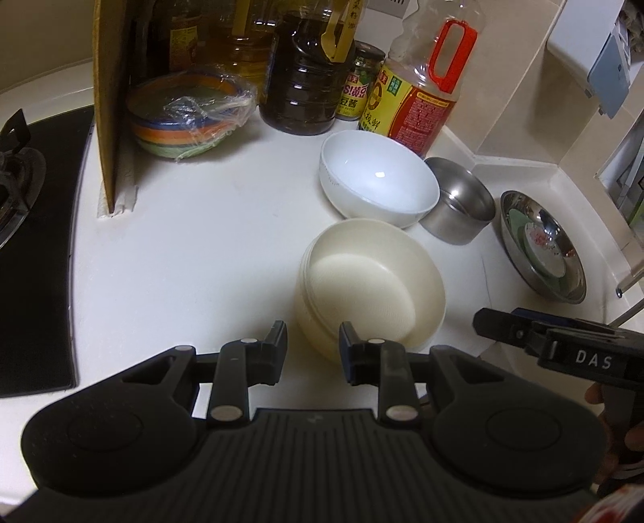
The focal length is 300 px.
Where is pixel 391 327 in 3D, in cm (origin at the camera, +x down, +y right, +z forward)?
(6.3, 6.7, 25.0)

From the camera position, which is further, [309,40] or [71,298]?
[309,40]

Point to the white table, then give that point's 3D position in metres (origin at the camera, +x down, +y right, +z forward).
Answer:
[193, 250], at (-0.004, -0.106, 0.248)

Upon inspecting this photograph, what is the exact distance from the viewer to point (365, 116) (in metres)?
0.389

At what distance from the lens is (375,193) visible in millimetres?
329

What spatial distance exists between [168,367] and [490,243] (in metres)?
0.406

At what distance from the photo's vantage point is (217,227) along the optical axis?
0.881 feet

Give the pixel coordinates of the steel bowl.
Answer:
[459, 200]

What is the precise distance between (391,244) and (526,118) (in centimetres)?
34.6

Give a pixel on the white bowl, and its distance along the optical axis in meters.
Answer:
(378,183), 0.328 meters

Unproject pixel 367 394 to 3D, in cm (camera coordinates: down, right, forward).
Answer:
(10.8, 4.1, 21.2)

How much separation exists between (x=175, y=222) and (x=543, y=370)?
0.439 m

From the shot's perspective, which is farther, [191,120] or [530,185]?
[530,185]

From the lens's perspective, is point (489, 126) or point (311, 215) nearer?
point (311, 215)

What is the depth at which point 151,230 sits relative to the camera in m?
0.248

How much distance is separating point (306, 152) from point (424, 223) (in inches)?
6.78

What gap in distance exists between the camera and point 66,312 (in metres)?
0.179

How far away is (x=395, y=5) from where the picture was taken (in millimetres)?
346

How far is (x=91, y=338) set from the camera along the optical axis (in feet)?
0.587

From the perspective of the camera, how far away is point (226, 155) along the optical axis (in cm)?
33.1
